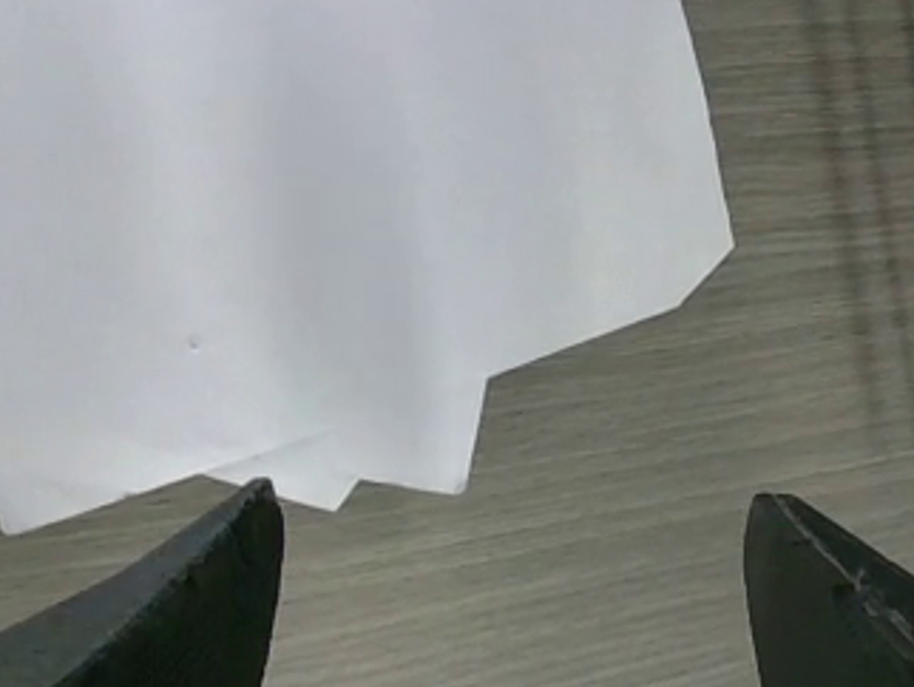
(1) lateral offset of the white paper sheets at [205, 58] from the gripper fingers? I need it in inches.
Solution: 3.1in to the left
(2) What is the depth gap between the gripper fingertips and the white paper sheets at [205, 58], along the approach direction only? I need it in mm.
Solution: 154mm
